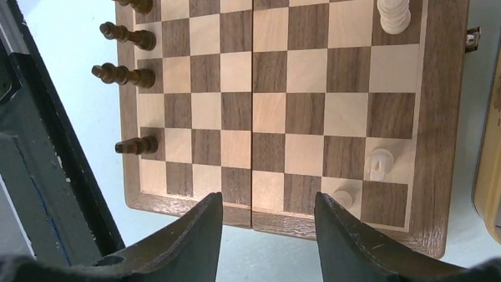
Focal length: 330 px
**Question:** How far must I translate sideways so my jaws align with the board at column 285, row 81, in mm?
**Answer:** Around 12 mm to the right.

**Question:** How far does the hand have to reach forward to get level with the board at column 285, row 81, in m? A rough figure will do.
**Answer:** Still 0.12 m.

